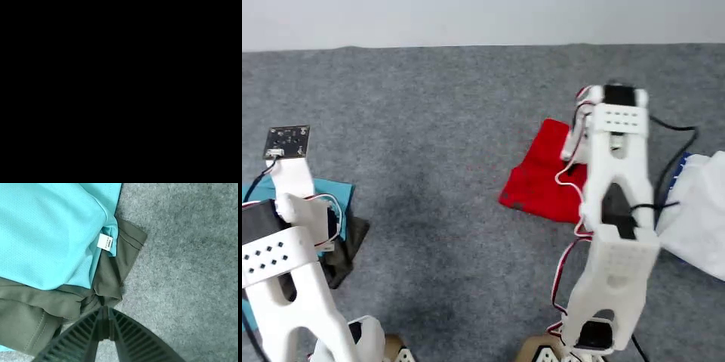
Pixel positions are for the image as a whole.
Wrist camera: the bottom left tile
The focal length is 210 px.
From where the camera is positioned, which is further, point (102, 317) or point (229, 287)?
point (229, 287)

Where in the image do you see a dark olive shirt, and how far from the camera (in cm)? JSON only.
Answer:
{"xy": [23, 314], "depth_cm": 18.9}

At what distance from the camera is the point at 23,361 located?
24.5cm

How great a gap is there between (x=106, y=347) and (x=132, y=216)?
14.3 cm

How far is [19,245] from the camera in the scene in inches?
6.59

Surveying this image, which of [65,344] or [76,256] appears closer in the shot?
[65,344]

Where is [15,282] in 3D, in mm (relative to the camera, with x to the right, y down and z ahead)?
(-84, 8, 173)

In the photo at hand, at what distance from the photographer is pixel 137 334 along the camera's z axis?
10.2 cm

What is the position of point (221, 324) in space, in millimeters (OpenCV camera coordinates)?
(109, 55, 222)

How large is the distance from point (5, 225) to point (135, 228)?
0.371 feet

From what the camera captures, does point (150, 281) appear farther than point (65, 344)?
Yes

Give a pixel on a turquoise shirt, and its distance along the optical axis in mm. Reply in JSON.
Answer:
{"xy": [33, 225], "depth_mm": 171}

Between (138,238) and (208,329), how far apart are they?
122 mm

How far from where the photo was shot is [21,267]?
17.0 cm

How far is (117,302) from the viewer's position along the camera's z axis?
0.716 ft

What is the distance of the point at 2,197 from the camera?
16.6 cm

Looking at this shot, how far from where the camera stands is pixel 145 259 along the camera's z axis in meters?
0.219

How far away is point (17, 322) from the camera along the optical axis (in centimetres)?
19.0

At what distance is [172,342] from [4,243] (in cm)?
18.7
